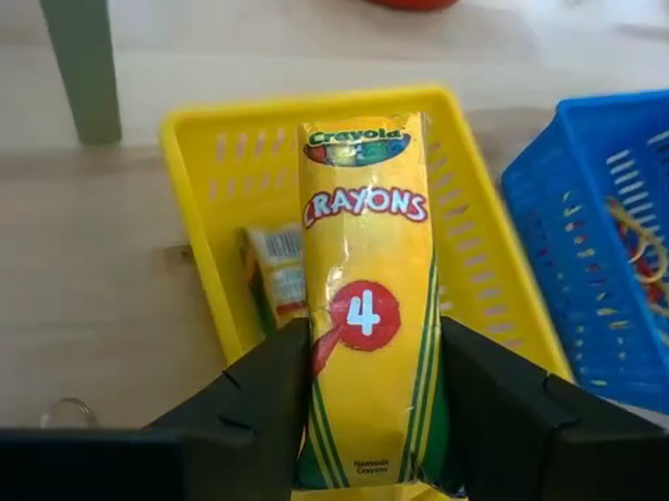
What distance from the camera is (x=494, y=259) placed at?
0.558 ft

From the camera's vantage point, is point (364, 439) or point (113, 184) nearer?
point (364, 439)

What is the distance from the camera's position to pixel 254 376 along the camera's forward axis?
0.073 meters

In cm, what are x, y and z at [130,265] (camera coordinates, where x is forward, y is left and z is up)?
(17.1, 7.8, -0.6)

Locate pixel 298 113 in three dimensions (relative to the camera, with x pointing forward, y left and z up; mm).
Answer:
(152, 12, 46)

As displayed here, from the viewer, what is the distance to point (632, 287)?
7.42 inches

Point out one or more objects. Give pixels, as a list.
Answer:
- yellow basket (191,153)

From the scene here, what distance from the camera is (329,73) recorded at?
0.232m

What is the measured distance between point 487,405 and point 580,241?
16.3cm

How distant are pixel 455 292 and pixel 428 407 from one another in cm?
11.0

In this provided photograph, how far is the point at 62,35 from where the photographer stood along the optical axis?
11.8cm

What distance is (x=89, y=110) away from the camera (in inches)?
6.11

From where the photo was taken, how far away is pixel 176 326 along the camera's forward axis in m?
0.171

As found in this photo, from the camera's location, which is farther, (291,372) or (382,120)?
(382,120)

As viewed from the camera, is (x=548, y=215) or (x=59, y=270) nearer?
(x=59, y=270)

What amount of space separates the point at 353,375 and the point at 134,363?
4.40 inches

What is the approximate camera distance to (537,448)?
2.43 inches

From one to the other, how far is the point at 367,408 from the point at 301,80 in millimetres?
184
